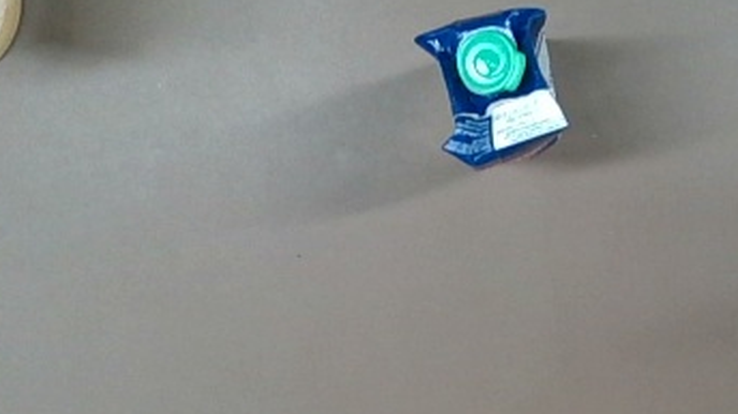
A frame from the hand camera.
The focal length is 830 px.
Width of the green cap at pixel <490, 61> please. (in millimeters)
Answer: 33 millimeters
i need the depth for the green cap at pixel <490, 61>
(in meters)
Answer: 0.421 meters
